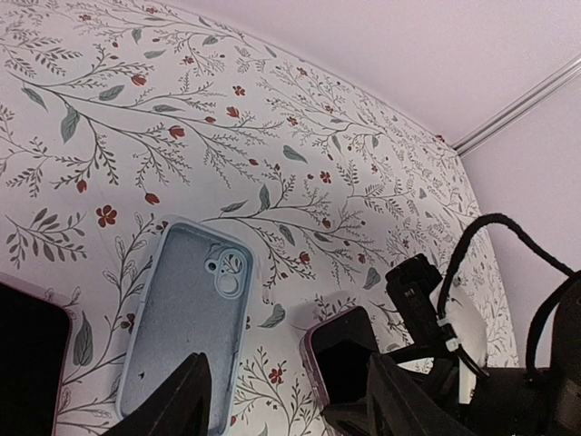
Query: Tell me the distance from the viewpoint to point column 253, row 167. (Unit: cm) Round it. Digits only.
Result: 30
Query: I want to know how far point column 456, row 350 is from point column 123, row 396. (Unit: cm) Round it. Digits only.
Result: 21
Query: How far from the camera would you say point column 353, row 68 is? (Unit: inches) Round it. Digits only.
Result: 20
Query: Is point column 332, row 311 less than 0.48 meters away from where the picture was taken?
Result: Yes.
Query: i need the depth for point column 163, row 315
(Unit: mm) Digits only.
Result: 189
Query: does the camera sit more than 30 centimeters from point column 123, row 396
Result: No.
